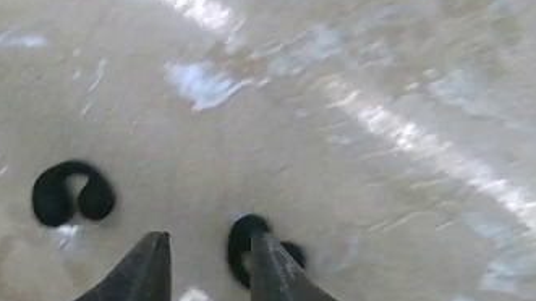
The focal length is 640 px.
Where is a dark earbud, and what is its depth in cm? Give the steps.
Position in the image: (49, 199)
Edges: (32, 198), (110, 186)
Size in pixels = √((110 − 32)² + (198 − 186)²) = 79 px
Real size ≈ 2.6 cm
Depth = focal length × real size ÷ size in pixels = 640 × 2.6 ÷ 79 = 21.1 cm
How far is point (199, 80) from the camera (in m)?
0.215
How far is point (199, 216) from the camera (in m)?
0.213
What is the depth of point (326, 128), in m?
0.208
